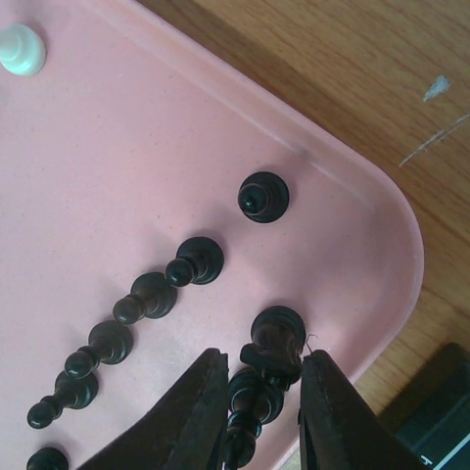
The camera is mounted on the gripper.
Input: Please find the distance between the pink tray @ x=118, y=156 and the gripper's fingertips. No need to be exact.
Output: 8cm
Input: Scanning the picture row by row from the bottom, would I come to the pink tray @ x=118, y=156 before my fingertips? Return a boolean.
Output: False
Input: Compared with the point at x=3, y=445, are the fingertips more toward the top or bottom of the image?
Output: Top
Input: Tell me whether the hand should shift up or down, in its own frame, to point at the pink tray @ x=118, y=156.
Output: Up
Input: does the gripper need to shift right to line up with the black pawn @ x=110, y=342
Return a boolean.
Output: False
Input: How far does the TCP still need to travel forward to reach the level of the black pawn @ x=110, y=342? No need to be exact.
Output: 3cm
